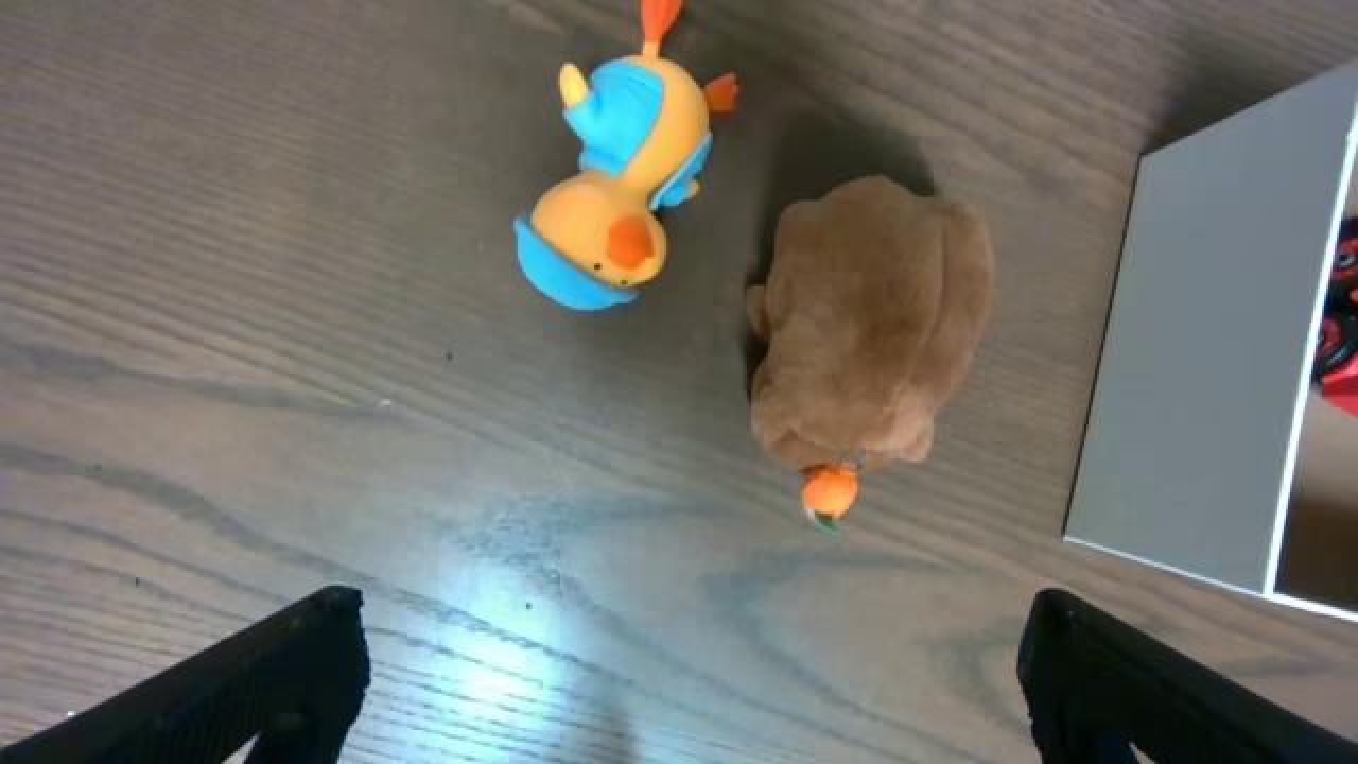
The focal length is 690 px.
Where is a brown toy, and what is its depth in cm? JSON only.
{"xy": [871, 306], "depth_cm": 22.4}
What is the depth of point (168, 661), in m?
0.275
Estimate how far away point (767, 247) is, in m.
0.307
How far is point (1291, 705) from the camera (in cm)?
32.5
